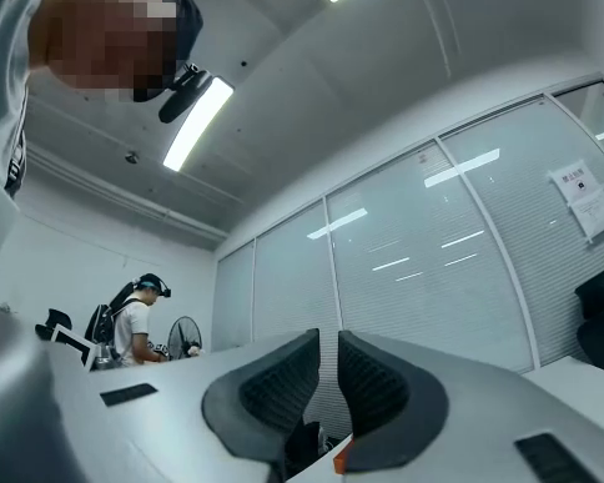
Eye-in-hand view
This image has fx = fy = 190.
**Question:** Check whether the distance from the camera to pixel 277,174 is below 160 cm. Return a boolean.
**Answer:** false

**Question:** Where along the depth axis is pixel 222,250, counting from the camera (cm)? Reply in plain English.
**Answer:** Relative to the camera, pixel 222,250 sits at a depth of 328.8 cm.

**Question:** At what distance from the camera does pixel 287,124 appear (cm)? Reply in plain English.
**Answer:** In this image, the depth of pixel 287,124 is roughly 250.1 cm.

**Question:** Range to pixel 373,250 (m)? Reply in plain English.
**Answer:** From the lens, pixel 373,250 is about 1.367 m away.

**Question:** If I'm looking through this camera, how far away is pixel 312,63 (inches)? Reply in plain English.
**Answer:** From the viewpoint of this photo, pixel 312,63 is 69.5 in away.

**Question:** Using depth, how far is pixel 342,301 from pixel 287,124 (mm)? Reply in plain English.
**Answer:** The Euclidean distance from pixel 342,301 to pixel 287,124 measures 2507 mm.

